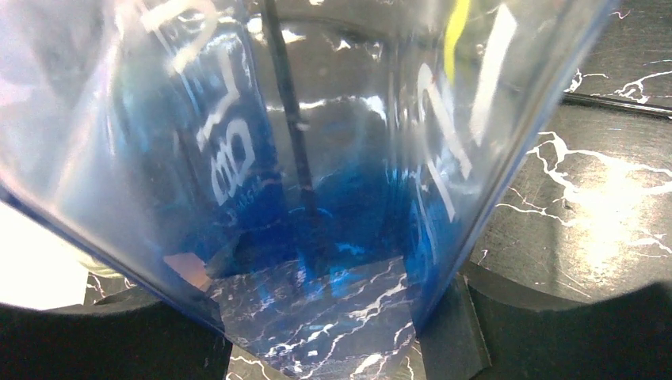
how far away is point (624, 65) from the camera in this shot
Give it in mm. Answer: 217 millimetres
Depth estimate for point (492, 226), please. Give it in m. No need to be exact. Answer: 0.24 metres
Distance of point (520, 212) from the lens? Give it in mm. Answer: 237 millimetres
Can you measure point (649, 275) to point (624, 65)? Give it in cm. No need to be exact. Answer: 13 centimetres
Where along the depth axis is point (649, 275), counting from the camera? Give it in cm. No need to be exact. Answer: 21 centimetres
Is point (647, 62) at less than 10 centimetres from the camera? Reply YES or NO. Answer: NO
